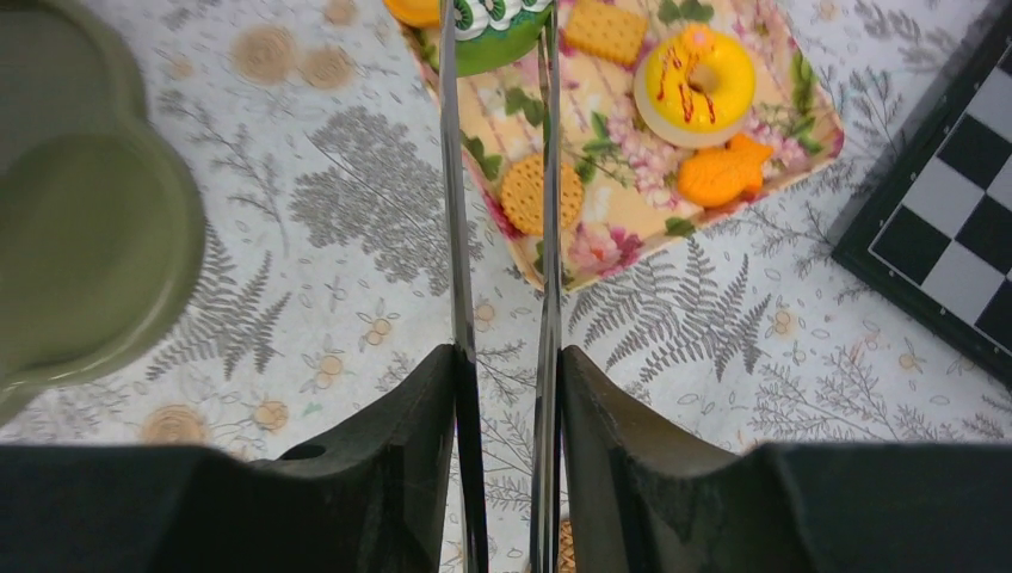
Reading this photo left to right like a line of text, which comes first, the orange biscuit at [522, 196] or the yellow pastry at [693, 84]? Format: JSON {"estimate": "the orange biscuit"}
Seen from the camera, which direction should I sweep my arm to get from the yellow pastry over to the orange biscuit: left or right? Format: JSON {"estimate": "left"}
